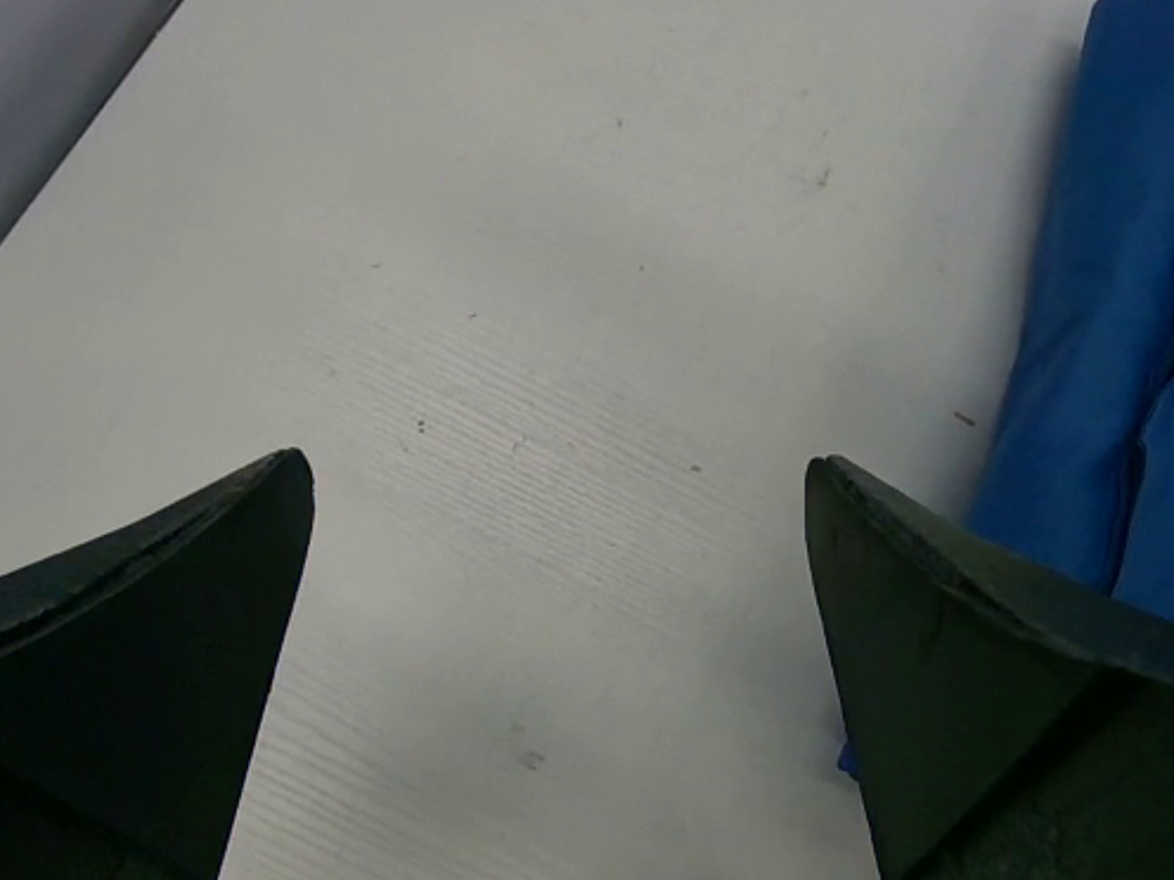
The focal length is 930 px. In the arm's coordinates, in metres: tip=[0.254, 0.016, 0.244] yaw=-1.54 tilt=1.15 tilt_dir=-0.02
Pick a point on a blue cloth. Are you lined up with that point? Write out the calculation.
Blue cloth: at (1108, 318)
Going straight down, the gripper lands at: (508, 558)
Offset right in the image ≈ 0.214 m
Offset up in the image ≈ 0.086 m
Image right, in the arm's axes = (cos(yaw), sin(yaw)) = (cos(-1.54), sin(-1.54)) = (0.031, -1.000)
Image up, in the arm's axes = (-sin(yaw), cos(yaw)) = (1.000, 0.031)
Move = offset right × image right + offset up × image up = 0.214 × (0.031, -1.000) + 0.086 × (1.000, 0.031) = (0.093, -0.211) m
Target = tip + move = (0.254, 0.016) + (0.093, -0.211) = (0.347, -0.195) m
Length of the move = √(0.093² + (-0.211)²) = 0.231 m
Lined up (within 0.02 m)? 0.231 ≥ 0.02, so no
